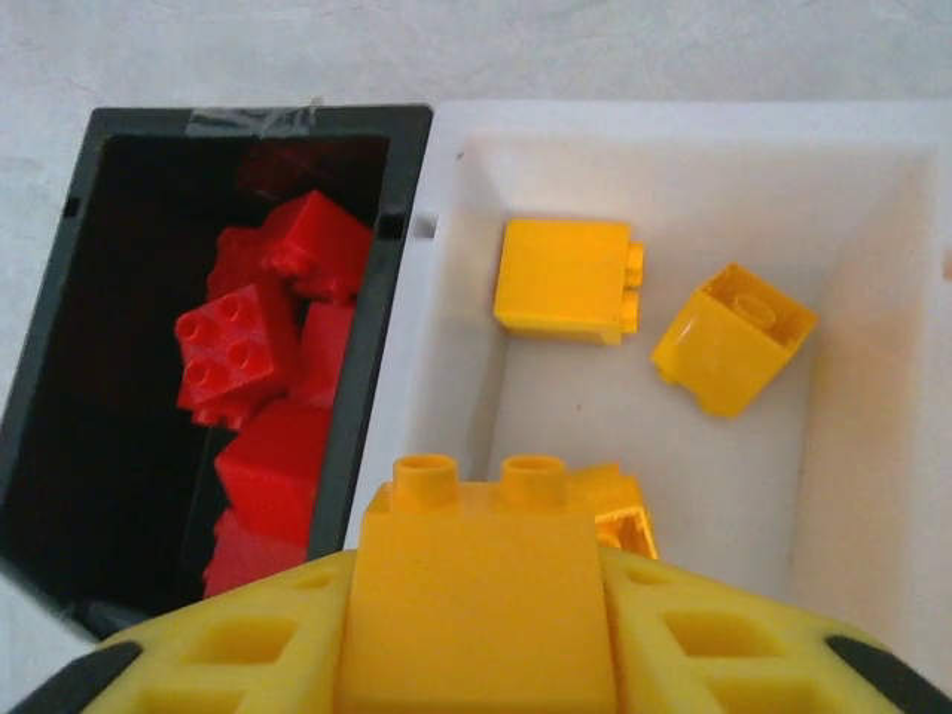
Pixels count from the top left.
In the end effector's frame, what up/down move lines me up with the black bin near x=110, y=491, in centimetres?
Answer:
down by 5.9 cm
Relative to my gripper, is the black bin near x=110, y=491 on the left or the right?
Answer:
left
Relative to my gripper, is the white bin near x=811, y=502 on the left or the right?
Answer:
right
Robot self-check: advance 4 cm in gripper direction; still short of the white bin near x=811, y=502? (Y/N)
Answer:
Y
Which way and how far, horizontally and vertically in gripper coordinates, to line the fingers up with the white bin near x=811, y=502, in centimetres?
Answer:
right by 9.6 cm, down by 3.7 cm
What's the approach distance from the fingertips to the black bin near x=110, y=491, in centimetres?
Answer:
around 9.3 cm
